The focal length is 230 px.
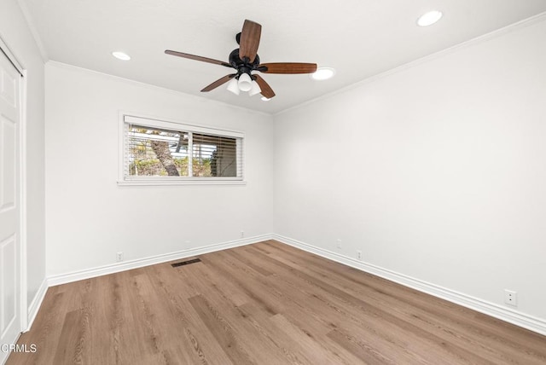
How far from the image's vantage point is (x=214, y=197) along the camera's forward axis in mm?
4055

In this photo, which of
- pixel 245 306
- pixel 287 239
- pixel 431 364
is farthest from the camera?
pixel 287 239

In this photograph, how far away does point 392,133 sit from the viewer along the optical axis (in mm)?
2879

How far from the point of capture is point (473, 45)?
2.23 meters

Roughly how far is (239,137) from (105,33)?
248 cm

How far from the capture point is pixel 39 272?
2389mm

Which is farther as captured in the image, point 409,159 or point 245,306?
point 409,159

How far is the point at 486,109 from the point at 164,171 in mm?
4039

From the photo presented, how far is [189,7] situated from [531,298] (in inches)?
149

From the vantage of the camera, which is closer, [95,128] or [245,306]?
[245,306]

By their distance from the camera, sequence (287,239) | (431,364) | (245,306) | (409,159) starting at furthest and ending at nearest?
(287,239), (409,159), (245,306), (431,364)

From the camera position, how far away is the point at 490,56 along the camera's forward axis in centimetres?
215

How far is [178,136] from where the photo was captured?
12.2 ft

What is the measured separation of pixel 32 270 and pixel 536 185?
4575 millimetres

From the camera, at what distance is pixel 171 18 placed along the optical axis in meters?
1.97

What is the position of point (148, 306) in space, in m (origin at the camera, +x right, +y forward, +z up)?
(-1.25, 2.29, -1.25)

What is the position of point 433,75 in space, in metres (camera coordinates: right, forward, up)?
(1.77, 2.51, 1.18)

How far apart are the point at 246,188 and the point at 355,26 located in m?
3.11

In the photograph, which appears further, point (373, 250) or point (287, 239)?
point (287, 239)

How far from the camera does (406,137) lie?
9.02 feet

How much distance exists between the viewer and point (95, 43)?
7.63 ft

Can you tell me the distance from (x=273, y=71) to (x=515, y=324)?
123 inches

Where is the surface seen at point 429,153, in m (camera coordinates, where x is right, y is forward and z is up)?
(1.76, 2.55, 0.32)
